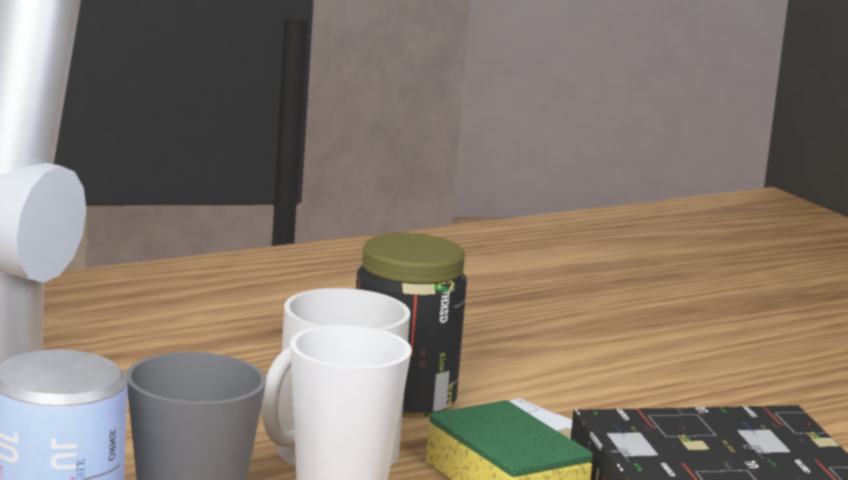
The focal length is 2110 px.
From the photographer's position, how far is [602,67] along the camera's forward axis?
15.062ft

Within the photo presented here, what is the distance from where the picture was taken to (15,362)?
3.784 ft

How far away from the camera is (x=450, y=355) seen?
140.3 cm

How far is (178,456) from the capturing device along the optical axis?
3.859 ft

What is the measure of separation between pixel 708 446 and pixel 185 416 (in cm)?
34.3

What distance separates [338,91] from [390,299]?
7.803 ft

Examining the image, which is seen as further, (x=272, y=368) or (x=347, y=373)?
(x=272, y=368)

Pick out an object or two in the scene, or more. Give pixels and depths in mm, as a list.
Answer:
- sponge (502, 446): 1286 mm

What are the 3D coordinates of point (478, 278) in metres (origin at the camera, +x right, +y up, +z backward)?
(0.044, -0.031, -1.698)

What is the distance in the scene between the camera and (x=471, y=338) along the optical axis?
1564mm

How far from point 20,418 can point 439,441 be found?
0.996ft

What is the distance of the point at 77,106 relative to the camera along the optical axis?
2.47m

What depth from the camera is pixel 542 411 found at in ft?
4.71

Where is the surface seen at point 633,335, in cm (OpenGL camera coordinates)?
(15.8, -7.2, -159.6)

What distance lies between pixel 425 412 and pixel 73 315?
0.986ft

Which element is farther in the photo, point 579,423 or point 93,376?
point 579,423

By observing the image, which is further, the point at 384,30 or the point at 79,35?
the point at 384,30

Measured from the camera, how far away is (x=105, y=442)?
113.4 centimetres
